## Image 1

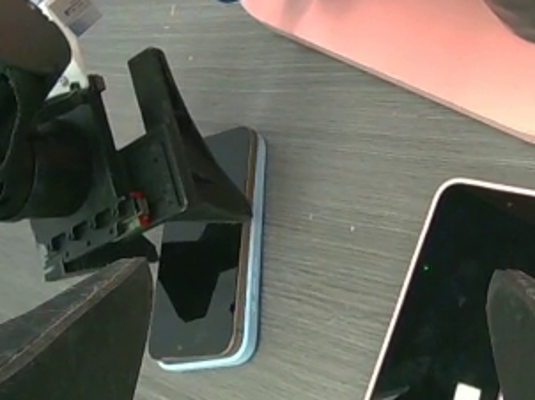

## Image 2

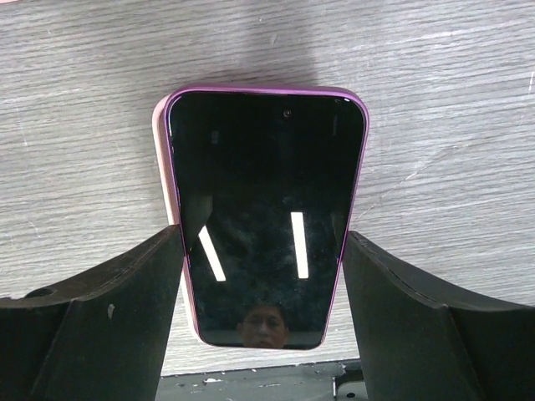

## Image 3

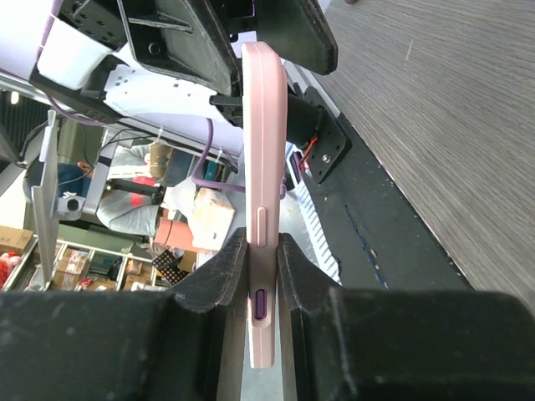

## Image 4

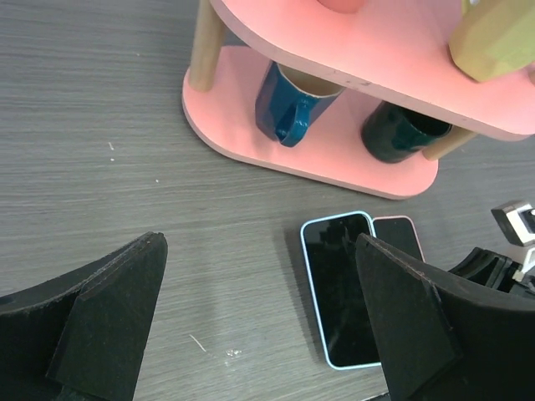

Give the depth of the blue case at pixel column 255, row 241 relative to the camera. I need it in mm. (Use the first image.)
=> 461
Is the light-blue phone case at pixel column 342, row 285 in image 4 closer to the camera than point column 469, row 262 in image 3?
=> No
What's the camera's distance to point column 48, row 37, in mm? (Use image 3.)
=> 355
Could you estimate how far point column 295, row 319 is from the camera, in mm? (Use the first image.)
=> 431
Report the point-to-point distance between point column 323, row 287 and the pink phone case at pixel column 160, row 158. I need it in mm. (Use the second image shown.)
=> 98
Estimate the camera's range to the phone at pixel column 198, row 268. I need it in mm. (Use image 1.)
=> 473
